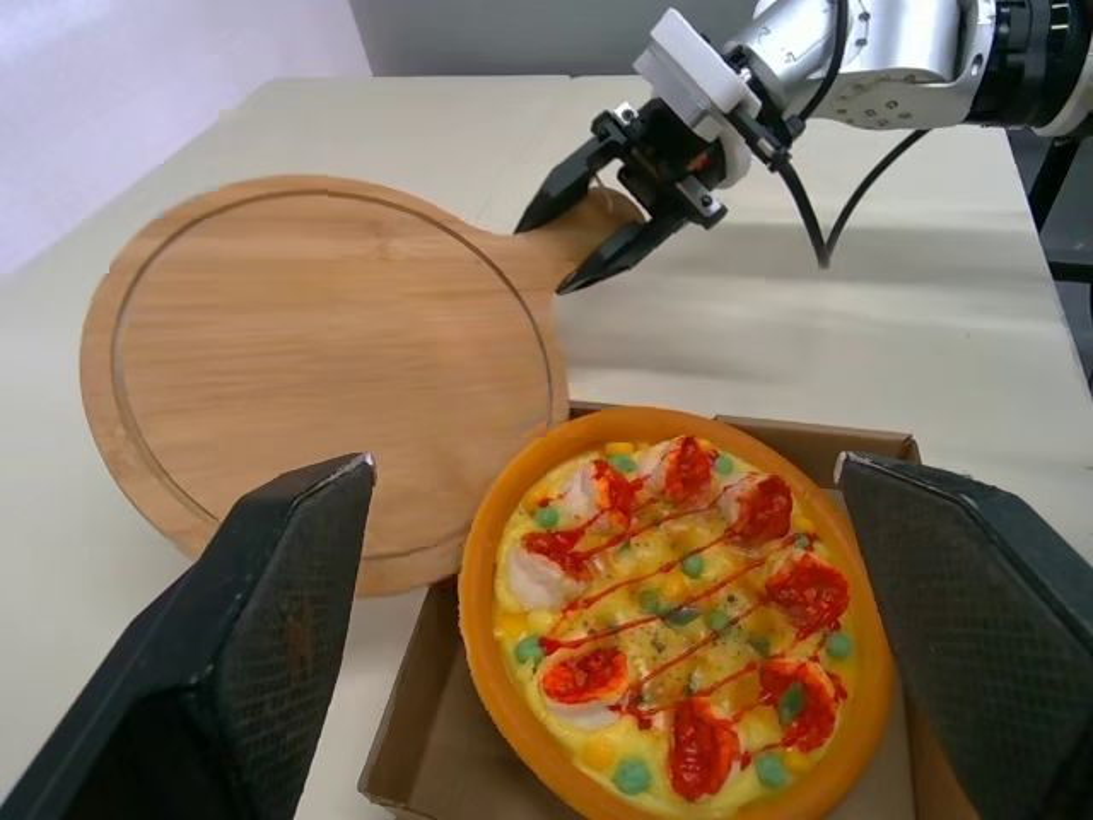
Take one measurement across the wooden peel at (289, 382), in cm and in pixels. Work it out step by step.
Actual size ~ 19.3 cm
Edges: (80, 371), (568, 397)
Apparent size = sqrt((568 - 80)**2 + (397 - 371)**2) = 489 px
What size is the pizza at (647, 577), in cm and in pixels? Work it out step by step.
Actual size ~ 14.3 cm
Edges: (568, 461), (789, 786)
Apparent size = sqrt((789 - 568)**2 + (786 - 461)**2) = 393 px
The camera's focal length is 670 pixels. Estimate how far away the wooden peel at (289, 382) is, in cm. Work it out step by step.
Distance from the camera = focal length * actual size / apparent size = 670 * 19.3 / 489 = 26.4 cm
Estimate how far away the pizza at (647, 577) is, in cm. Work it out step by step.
Distance from the camera = focal length * actual size / apparent size = 670 * 14.3 / 393 = 24.4 cm
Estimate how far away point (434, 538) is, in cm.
27.3
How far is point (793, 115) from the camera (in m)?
0.32
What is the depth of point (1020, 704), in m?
0.06
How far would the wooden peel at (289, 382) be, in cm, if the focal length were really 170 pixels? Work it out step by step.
Distance from the camera = focal length * actual size / apparent size = 170 * 19.3 / 489 = 6.7 cm
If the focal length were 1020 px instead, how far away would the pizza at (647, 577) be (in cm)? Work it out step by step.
Distance from the camera = focal length * actual size / apparent size = 1020 * 14.3 / 393 = 37.1 cm
